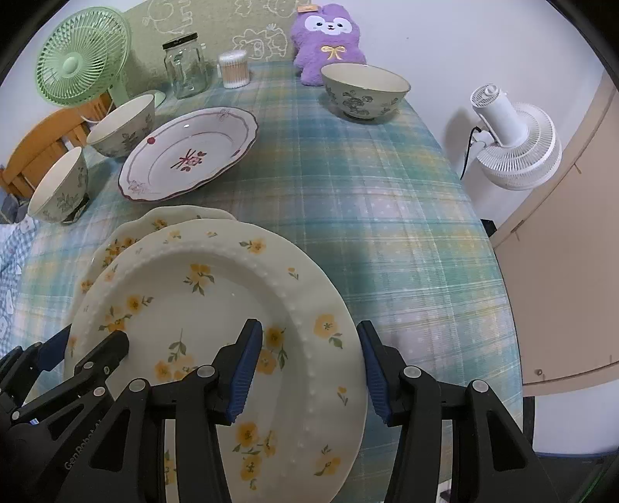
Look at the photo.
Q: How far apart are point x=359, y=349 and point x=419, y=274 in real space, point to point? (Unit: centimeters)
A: I get 12.0 cm.
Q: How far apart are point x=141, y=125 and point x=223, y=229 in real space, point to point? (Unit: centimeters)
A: I get 25.8 cm.
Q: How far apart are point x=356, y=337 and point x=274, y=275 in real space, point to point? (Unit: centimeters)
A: I get 5.2 cm.
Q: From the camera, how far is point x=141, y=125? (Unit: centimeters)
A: Its depth is about 22.6 cm.
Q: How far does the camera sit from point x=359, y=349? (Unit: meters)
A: 0.100 m or so.
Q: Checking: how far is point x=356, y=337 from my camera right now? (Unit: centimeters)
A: The depth is 10.3 cm.
